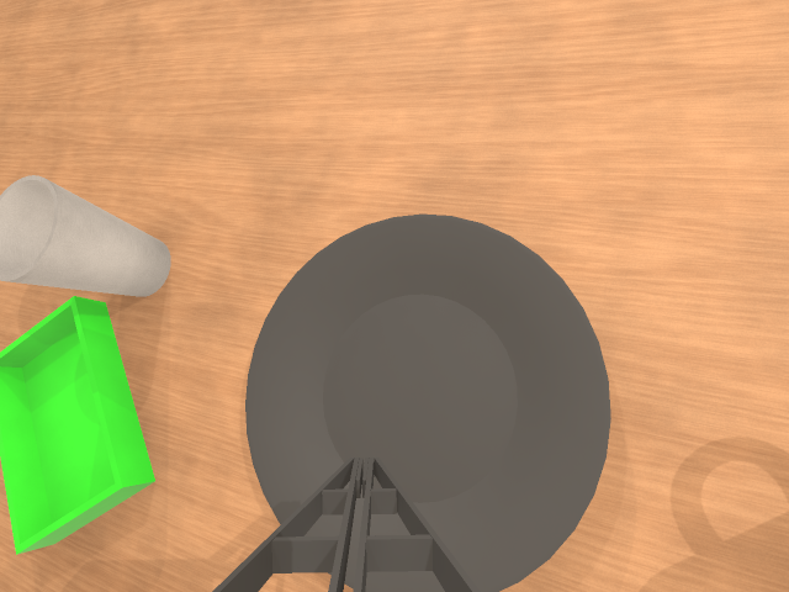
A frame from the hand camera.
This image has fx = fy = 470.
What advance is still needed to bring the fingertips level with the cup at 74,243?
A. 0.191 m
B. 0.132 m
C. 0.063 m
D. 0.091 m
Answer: B.
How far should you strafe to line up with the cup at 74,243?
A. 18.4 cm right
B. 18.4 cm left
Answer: B.
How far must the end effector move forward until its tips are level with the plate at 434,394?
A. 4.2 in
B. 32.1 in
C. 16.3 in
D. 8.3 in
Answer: A.
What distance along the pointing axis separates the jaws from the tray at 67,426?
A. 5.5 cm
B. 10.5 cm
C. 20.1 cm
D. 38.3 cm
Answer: C.
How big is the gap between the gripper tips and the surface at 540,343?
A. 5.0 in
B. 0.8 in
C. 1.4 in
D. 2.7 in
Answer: A.
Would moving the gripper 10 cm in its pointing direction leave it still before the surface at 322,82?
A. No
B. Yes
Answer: B.
